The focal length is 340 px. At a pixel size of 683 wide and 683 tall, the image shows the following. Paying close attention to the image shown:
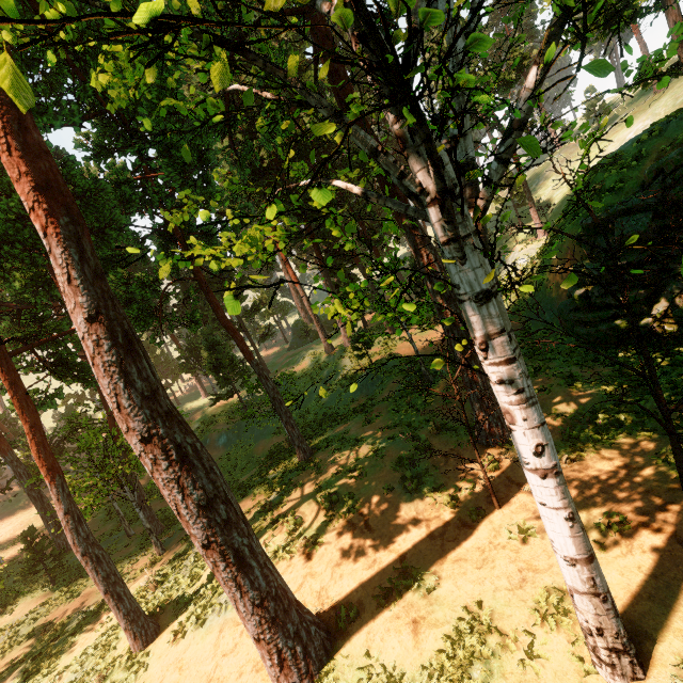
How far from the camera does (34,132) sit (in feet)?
21.0

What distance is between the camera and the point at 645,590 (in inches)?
249

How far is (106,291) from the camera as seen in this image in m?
6.65

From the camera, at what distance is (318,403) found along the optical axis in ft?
96.3

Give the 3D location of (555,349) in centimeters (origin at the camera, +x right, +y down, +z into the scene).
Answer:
(1116, 42, 1781)

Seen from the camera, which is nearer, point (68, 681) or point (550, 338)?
point (68, 681)

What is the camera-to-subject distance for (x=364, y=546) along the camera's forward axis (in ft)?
33.7

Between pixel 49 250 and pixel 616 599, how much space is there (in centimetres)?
1244

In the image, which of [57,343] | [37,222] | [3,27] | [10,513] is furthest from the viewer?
[10,513]

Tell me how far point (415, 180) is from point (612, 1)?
103 inches

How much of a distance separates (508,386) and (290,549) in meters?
9.88

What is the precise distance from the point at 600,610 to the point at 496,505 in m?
4.71

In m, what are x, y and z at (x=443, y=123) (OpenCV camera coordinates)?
(1.28, -2.74, 4.29)

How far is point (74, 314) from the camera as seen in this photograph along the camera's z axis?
6379 millimetres

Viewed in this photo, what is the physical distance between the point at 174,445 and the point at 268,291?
5874cm

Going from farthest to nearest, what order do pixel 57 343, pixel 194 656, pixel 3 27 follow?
pixel 57 343 → pixel 194 656 → pixel 3 27

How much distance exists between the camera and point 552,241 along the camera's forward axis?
21.2 meters

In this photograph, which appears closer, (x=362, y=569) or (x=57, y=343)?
(x=362, y=569)

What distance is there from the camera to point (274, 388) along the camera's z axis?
17250 millimetres

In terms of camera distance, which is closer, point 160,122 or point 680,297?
point 160,122

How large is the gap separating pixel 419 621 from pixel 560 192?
4915 centimetres

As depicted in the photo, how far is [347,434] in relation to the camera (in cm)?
1816

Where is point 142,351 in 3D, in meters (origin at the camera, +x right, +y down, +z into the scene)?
(-3.97, 0.20, 6.81)
